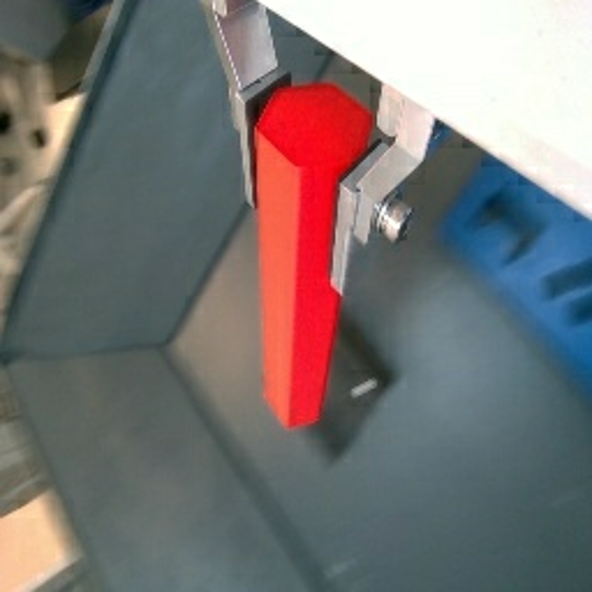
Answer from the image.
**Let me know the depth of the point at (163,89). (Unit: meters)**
0.444 m

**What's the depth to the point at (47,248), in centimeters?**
49.1 cm

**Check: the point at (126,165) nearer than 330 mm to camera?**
no

